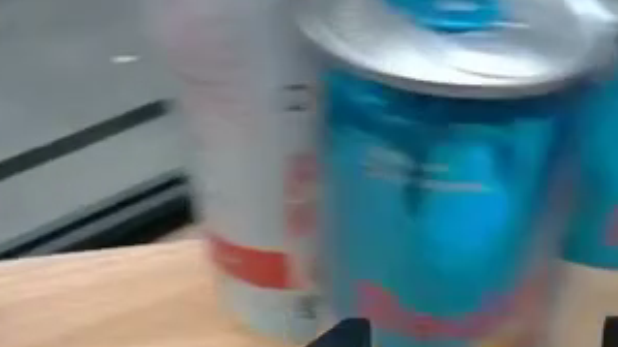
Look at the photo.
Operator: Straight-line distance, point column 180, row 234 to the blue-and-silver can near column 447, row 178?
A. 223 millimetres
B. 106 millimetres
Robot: A
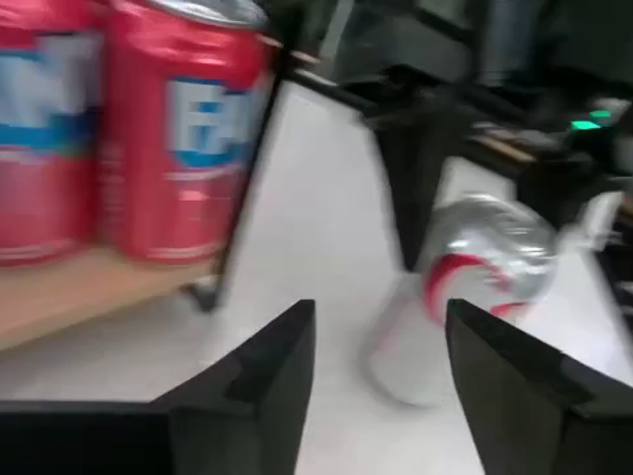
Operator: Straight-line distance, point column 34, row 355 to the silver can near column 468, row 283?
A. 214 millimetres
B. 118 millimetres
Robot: A
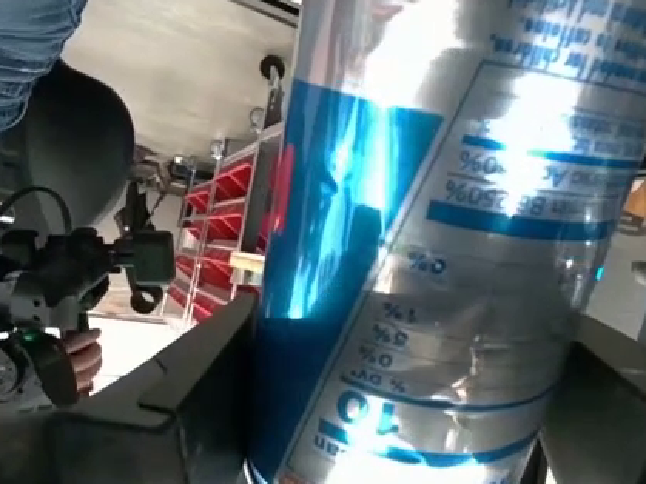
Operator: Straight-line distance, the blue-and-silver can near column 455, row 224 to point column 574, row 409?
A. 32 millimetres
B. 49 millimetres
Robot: B
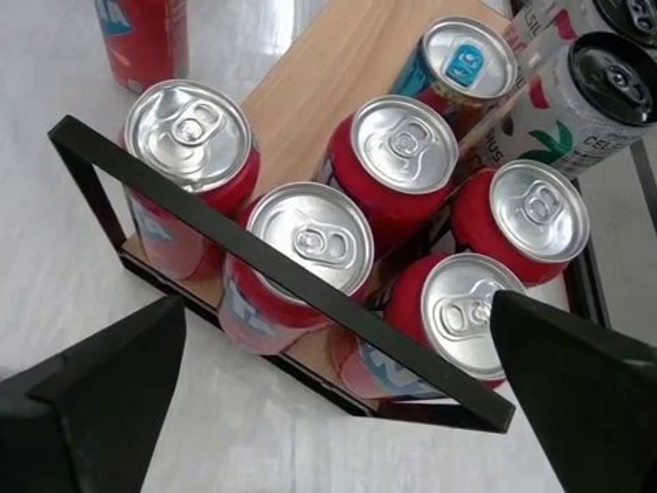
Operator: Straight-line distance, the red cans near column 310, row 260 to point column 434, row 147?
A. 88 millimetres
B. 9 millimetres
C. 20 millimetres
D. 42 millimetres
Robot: A
